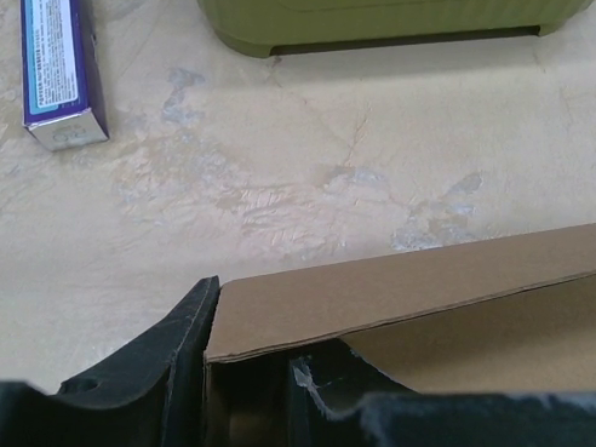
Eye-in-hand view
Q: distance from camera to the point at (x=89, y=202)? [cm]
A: About 34.6 cm.
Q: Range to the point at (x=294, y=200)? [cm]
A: Approximately 35.1 cm.
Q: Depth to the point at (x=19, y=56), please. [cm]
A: Maybe 39.7 cm.
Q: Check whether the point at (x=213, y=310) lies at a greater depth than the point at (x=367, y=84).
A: no
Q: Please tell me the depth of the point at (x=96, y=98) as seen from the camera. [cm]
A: It's 35.1 cm away.
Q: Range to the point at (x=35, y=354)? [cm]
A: It's roughly 30.3 cm from the lens.
